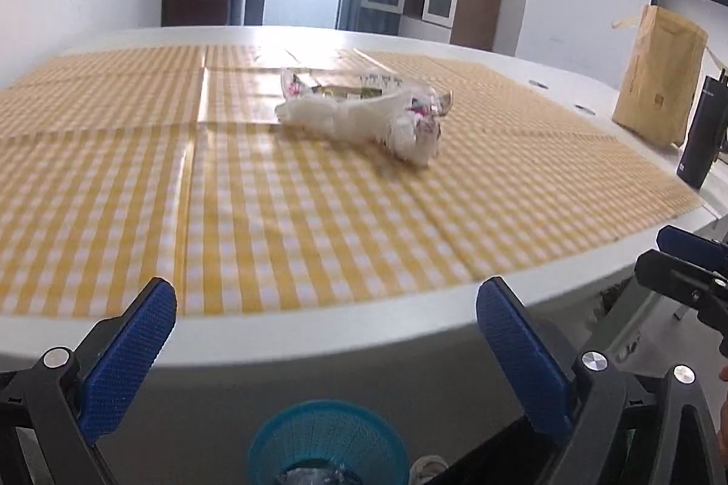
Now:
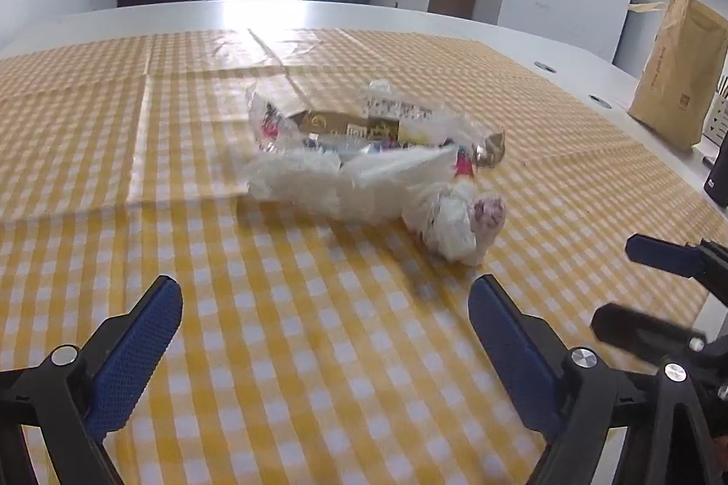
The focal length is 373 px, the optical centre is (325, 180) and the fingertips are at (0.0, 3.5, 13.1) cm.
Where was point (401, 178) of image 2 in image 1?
[373, 107]
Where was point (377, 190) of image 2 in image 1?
[357, 116]
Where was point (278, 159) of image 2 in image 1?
[297, 100]
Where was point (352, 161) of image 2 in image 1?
[344, 102]
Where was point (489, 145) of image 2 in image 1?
[442, 102]
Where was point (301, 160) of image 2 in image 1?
[311, 99]
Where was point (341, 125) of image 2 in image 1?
[343, 94]
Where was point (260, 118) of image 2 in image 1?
[288, 82]
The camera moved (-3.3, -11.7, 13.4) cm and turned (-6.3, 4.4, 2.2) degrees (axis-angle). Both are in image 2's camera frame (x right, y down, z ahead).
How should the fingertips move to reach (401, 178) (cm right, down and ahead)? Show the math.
Match in image 1: (373, 107)
Lens distortion: small
Without the rotation = (373, 107) rotated by (6.3, -4.4, -2.2) degrees = (341, 63)
Shift in y = 63 - 178 = -115 px
Pixels from centre = 63 - 180 = -117 px
Depth = (focal length × move down - pixels from centre × move ahead) / shift = (373 × (-11.7) - (-117) × 13.4) / (-115) = (-4364.1 - (-1567.8)) / (-115) = -2796.3 / (-115) = 24.3 cm
Right of the camera ≈ 5.1 cm
Down from the camera ≈ -0.1 cm
From the fingertips = (right, down, depth) - fingertips = (5.1, -0.1, 24.3) - (0.0, 3.5, 13.1) = (5.1, -3.6, 11.2) cm
Between the fingers? no
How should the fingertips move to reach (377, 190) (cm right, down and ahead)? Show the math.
Match in image 1: (357, 116)
Lens distortion: small
Without the rotation = (357, 116) rotated by (6.3, -4.4, -2.2) degrees = (325, 72)
Shift in y = 72 - 190 = -118 px
Pixels from centre = 72 - 180 = -108 px
Depth = (focal length × move down - pixels from centre × move ahead) / shift = (373 × (-11.7) - (-108) × 13.4) / (-118) = (-4364.1 - (-1447.2)) / (-118) = -2916.9 / (-118) = 24.7 cm
Right of the camera = (x - centre x) × depth / focal length = (377 - 325) × 24.7 / 373 = 3.4 cm
Down from the camera = (y - centre y) × depth / focal length = (190 - 180) × 24.7 / 373 = 0.7 cm
From the fingertips = (right, down, depth) - fingertips = (3.4, 0.7, 24.7) - (0.0, 3.5, 13.1) = (3.4, -2.8, 11.6) cm
Between the fingers? no
